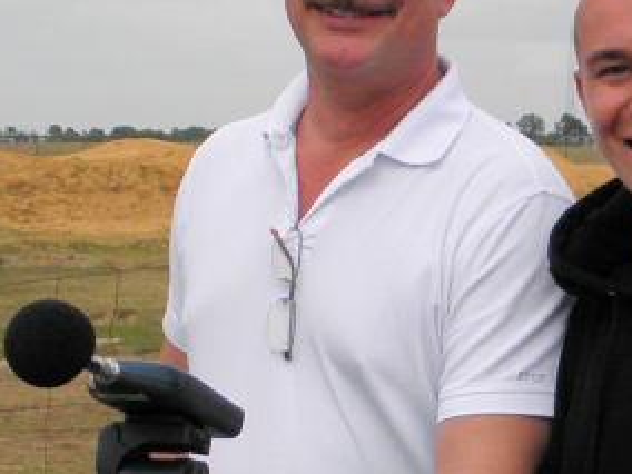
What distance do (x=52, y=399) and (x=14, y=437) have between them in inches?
58.1

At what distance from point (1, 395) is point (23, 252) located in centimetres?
1185

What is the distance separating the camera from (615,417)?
6.88ft

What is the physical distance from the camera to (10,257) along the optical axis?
77.1 ft

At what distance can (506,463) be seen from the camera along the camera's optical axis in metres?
2.13

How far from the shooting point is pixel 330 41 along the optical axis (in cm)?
233

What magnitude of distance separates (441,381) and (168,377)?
52 cm

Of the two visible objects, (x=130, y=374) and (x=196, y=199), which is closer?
(x=130, y=374)

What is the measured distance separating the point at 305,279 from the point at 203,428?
44 centimetres

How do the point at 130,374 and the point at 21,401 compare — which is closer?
the point at 130,374

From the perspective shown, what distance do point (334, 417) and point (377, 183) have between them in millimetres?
320

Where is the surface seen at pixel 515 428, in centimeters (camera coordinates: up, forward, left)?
(-25, 214, -26)

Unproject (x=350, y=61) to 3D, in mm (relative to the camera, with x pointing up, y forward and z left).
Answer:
(242, 2321, -49)

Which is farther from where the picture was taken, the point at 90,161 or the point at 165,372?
the point at 90,161

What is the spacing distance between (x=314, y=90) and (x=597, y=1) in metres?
0.52

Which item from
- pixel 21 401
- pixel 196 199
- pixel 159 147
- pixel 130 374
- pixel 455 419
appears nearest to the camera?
pixel 130 374

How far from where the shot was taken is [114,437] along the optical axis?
1.88 meters

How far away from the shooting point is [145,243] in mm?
26252

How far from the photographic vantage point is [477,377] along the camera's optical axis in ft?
6.99

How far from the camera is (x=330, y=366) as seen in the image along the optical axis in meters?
2.24

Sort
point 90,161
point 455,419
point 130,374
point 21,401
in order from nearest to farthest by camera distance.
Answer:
point 130,374
point 455,419
point 21,401
point 90,161

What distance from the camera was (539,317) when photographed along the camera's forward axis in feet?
7.25

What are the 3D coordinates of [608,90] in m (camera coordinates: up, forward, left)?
(0.19, 2.13, -0.38)
